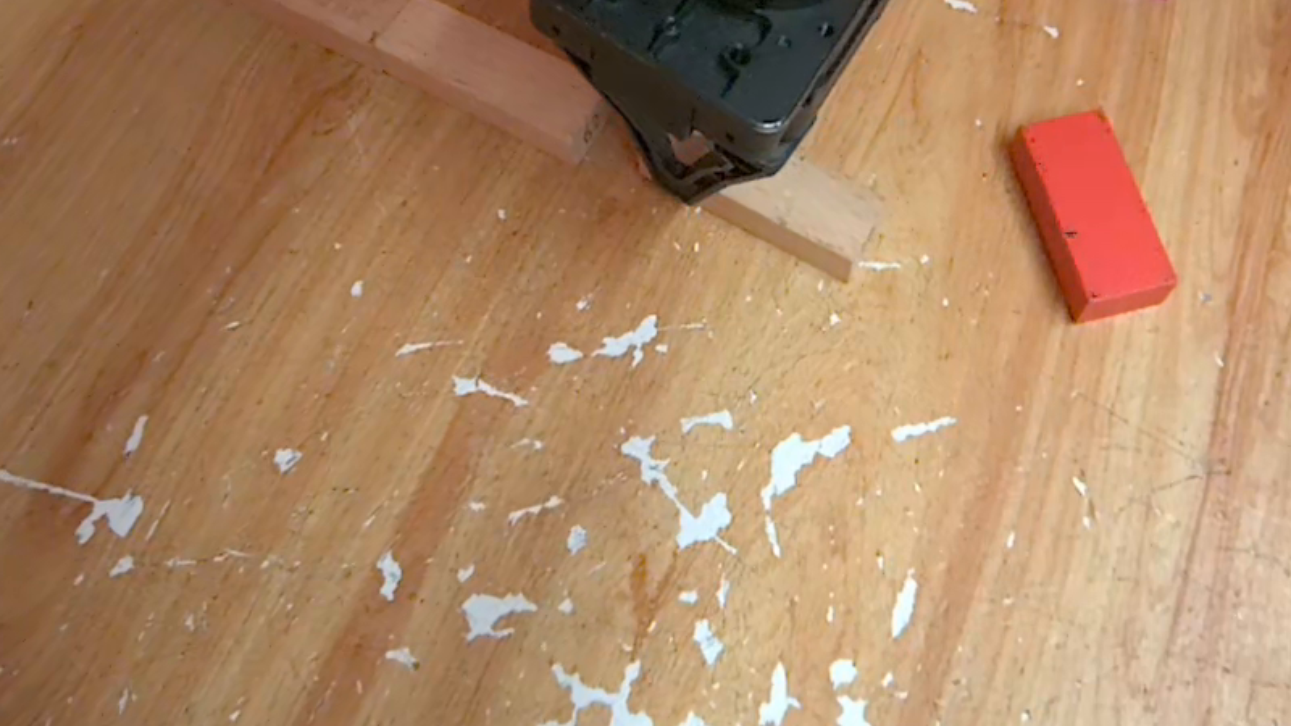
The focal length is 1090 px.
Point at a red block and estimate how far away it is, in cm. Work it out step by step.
Location: (1091, 213)
Endpoints: (1051, 122), (1131, 310)
Span in pixels = sqrt((1131 - 1051)^2 + (310 - 122)^2) = 204 px
Physical span ≈ 6.2 cm
Depth = focal length * physical span / span in pixels = 1090 * 6.2 / 204 = 33.1 cm
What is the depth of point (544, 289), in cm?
33.1
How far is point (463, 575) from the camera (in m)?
0.292
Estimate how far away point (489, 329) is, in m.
0.325
